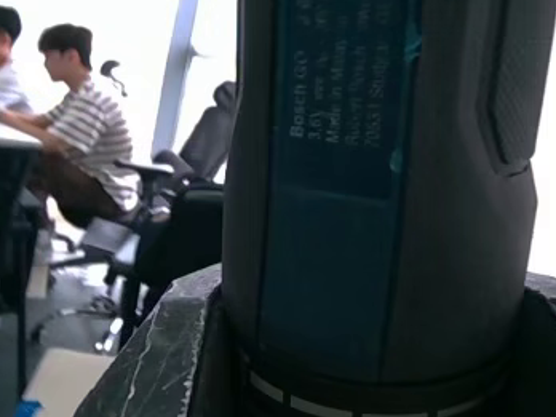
Question: Does the screwdriver seen at <382, 154> fall at a range of less than 150 millimetres from the camera?
(a) No (b) Yes
Answer: (b) Yes

Question: Can you tell how far pixel <291, 61> is from the camera?
(a) 115 millimetres (b) 34 millimetres (c) 213 millimetres (d) 62 millimetres
Answer: (d) 62 millimetres

Question: Is pixel <494, 74> nearer than 100 millimetres to the camera or not?
(a) No (b) Yes
Answer: (b) Yes

Question: depth of pixel <235, 358>
(a) 78 millimetres (b) 110 millimetres
Answer: (a) 78 millimetres

Question: From this vantage point, how far off is pixel <291, 162>?
(a) 65 millimetres (b) 126 millimetres
Answer: (a) 65 millimetres

Question: Is pixel <414, 405> at less than 100 millimetres from the camera?
(a) No (b) Yes
Answer: (b) Yes

Question: What's the depth to pixel <240, 186>?
(a) 22 millimetres (b) 39 millimetres (c) 12 millimetres (d) 70 millimetres
Answer: (d) 70 millimetres

